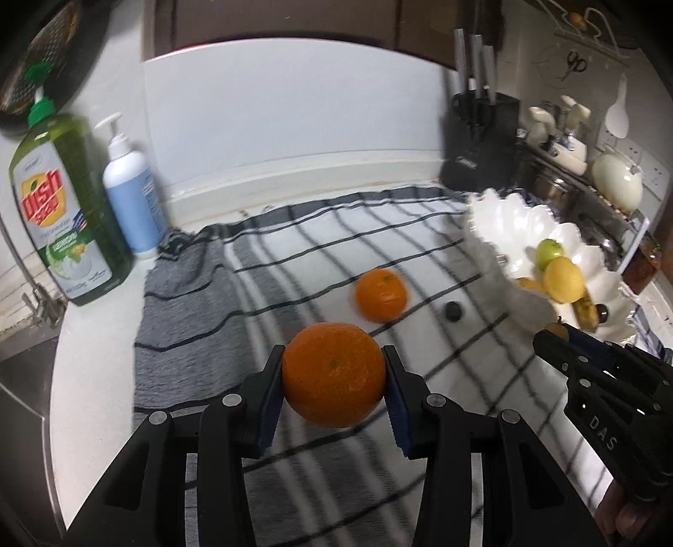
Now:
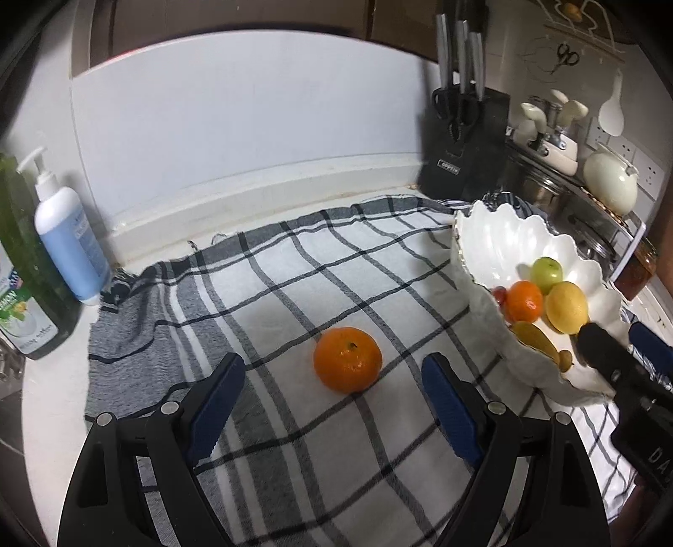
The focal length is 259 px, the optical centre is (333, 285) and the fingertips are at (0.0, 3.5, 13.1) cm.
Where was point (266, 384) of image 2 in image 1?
[313, 315]
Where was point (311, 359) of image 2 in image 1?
[351, 298]
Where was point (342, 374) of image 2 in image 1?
[379, 301]
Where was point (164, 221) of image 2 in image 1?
[220, 191]
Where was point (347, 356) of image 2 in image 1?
[383, 286]
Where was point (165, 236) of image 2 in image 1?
[220, 205]
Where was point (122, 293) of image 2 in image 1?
[182, 244]
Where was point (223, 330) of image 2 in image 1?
[275, 275]
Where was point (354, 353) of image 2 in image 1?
[389, 285]
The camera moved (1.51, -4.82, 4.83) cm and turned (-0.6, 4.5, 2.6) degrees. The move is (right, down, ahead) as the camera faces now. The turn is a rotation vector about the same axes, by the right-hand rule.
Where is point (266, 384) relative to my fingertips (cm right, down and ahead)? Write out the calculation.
Match in image 1: (313, 315)
Lens distortion: too large to triangulate
Depth ≈ 17.7 cm
Right of the camera ≈ -4.9 cm
Down from the camera ≈ 7.3 cm
Offset = (right, down, depth) - fingertips = (-4.9, 7.3, 17.7) - (0.0, 3.5, 13.1) = (-4.9, 3.8, 4.6) cm
Between the fingers? no
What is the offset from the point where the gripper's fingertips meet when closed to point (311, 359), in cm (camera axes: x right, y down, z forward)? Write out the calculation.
Match in image 1: (351, 298)
Lens distortion: small
With the camera's turn undone = (351, 298) rotated by (0.6, -4.5, -2.6) degrees = (331, 295)
Shift in y = 295 - 359 = -64 px
Pixels from centre = 295 - 285 = 10 px
Depth = (focal length * move down - pixels from centre * move ahead) / shift = (259 * (-4.82) - 10 * 4.83) / (-64) = (-1248.38 - 48.3) / (-64) = -1296.68 / (-64) = 20.3 cm
Right of the camera ≈ -1.8 cm
Down from the camera ≈ 6.0 cm
Offset = (right, down, depth) - fingertips = (-1.8, 6.0, 20.3) - (0.0, 3.5, 13.1) = (-1.8, 2.5, 7.2) cm
Between the fingers? no
